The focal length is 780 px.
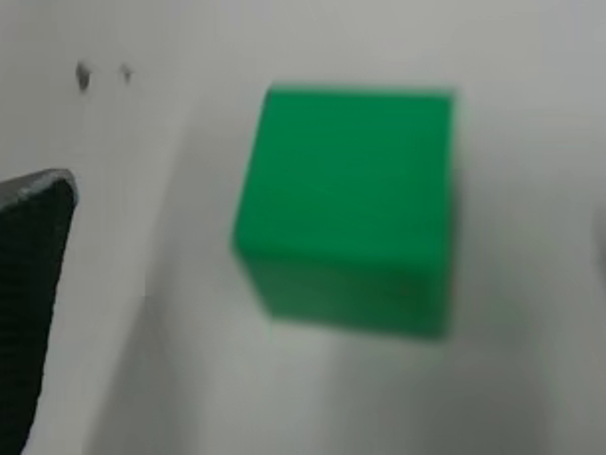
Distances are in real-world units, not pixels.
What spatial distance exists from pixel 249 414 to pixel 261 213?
1.43 inches

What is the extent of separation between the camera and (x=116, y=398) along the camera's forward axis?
136 millimetres

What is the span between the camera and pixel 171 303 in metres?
0.143

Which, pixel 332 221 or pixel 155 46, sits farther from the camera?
pixel 155 46

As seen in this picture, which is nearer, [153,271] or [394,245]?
[394,245]

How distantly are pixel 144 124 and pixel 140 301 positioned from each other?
41 mm

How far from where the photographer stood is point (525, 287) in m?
0.132

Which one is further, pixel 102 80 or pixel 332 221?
pixel 102 80

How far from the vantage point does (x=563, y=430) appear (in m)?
0.121

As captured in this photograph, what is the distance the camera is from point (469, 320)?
0.132 meters

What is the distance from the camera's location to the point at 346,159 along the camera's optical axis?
0.384 feet

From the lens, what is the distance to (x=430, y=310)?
0.399ft

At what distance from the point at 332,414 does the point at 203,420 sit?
0.021 m

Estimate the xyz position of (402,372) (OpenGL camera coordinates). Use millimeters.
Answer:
(16, -23, -131)

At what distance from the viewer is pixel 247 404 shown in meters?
0.132

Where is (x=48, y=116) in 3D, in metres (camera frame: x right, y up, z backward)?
(-0.057, 0.025, -0.169)

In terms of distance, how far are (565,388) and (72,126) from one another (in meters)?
0.110

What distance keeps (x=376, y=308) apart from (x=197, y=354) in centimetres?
3.4

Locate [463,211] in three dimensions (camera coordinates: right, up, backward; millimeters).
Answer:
(28, 3, -140)

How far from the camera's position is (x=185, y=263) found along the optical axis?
0.146 meters
